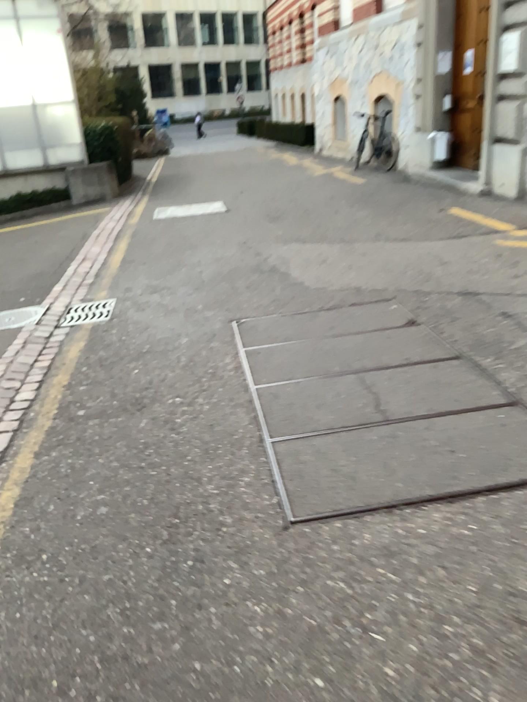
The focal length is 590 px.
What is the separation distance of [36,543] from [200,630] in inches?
29.7

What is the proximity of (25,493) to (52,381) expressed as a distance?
1.16 metres

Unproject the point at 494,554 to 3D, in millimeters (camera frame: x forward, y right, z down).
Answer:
(1812, 716, 651)

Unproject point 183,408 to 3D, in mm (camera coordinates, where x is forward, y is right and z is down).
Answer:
(2967, -396, 330)

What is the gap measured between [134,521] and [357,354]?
171cm

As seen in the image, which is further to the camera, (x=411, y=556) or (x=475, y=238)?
(x=475, y=238)

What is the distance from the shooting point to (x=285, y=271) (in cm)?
482

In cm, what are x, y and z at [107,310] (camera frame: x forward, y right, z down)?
(461, -122, -26)

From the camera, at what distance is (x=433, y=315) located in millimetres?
3805

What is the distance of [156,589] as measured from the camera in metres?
1.82

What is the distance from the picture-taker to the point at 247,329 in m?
3.96

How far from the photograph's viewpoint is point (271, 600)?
173cm

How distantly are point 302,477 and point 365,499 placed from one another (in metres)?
0.28

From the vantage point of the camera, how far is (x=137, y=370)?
3.49m

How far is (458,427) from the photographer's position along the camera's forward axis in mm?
2533

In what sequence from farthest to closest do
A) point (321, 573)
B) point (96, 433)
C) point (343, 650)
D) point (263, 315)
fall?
point (263, 315), point (96, 433), point (321, 573), point (343, 650)

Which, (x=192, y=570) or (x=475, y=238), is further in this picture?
(x=475, y=238)

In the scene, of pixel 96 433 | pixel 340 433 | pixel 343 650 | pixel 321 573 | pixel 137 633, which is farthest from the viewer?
pixel 96 433

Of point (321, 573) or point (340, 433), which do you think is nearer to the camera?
point (321, 573)

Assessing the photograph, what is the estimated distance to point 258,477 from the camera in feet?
7.64

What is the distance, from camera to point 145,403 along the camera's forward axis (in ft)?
10.1

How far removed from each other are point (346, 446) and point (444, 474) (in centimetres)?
42

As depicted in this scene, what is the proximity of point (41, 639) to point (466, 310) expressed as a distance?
311 centimetres
